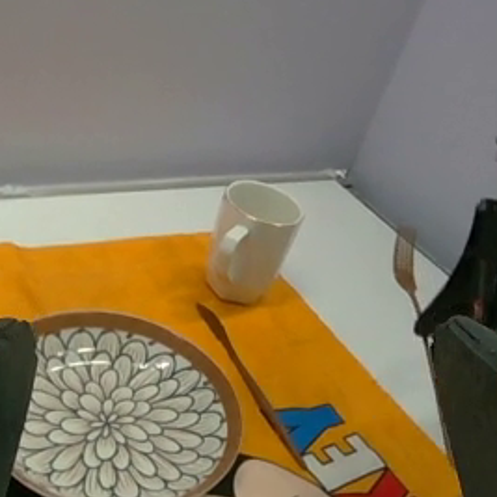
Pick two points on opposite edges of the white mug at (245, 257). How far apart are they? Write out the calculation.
Actual size ≈ 12.5 cm
Edges: (232, 300), (269, 187)
Size in the image = √((269 - 232)² + (300 - 187)²) = 119 px
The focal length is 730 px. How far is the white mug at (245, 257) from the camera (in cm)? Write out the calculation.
Distance from the camera = focal length · actual size / size in the image = 730 · 12.5 / 119 = 76.7 cm
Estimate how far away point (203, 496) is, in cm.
54.8
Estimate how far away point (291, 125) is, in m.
1.042
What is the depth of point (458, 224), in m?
1.033
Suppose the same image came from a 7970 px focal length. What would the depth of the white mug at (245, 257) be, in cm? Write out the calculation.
Distance from the camera = focal length · actual size / size in the image = 7970 · 12.5 / 119 = 837.2 cm
